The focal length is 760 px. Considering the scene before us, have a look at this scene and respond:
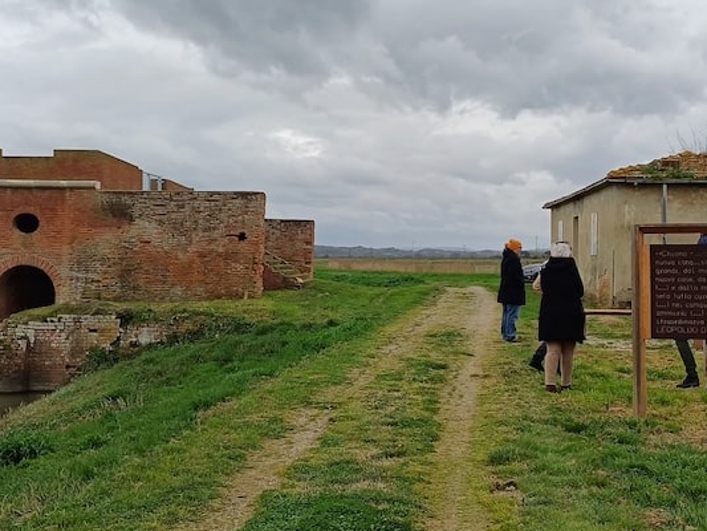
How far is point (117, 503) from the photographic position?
5.71m

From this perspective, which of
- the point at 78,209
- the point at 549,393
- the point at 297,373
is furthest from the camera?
the point at 78,209

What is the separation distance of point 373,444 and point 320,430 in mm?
851

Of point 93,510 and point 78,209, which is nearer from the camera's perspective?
point 93,510

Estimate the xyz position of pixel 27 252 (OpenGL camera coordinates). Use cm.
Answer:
(-915, 35, -2122)

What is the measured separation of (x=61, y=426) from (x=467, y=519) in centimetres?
716

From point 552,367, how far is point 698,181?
11316mm

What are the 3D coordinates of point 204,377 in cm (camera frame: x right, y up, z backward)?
(-241, -181, -1237)

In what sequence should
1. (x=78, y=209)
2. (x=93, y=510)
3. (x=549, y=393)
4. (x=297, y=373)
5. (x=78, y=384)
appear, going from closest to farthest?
(x=93, y=510) < (x=549, y=393) < (x=297, y=373) < (x=78, y=384) < (x=78, y=209)

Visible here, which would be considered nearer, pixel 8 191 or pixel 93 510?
pixel 93 510

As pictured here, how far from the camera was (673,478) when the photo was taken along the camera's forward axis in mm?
5607

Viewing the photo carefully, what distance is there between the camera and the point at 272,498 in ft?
18.5

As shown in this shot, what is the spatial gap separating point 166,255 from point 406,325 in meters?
7.97

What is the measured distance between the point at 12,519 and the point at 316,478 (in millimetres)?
2264

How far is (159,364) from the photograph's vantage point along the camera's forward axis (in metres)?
14.6

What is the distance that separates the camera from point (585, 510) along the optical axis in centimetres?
506

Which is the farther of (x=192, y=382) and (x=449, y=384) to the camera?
(x=192, y=382)

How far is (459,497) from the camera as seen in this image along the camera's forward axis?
18.3 ft

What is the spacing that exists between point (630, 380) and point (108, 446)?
6.20 meters

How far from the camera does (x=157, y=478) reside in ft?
20.7

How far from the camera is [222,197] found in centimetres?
2110

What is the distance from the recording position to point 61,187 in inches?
837

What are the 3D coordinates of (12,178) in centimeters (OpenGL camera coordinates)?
(-1019, 260, -2255)
